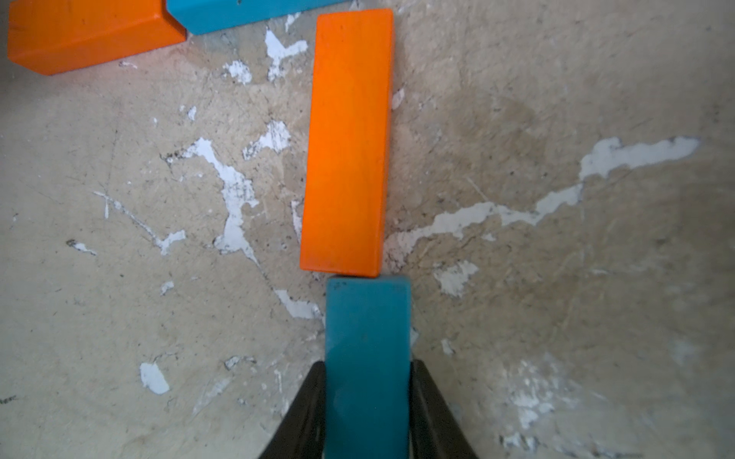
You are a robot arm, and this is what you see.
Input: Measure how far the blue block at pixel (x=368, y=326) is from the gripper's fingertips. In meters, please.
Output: 0.021 m
